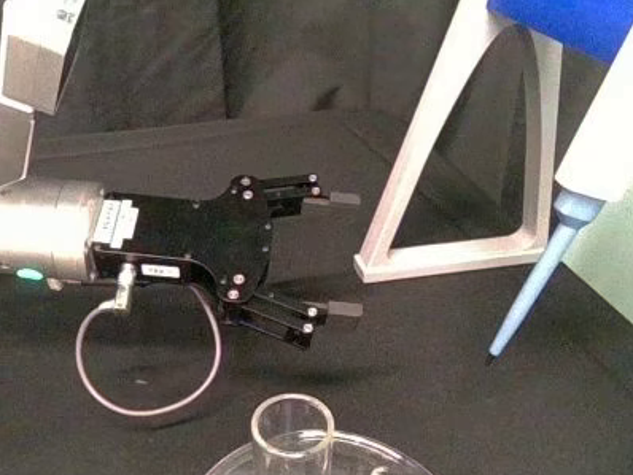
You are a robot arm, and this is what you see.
- sensor-to-point (455, 364) distance: 44cm
- point (198, 26) depth from viewpoint: 70cm
- point (143, 251) camera depth: 33cm
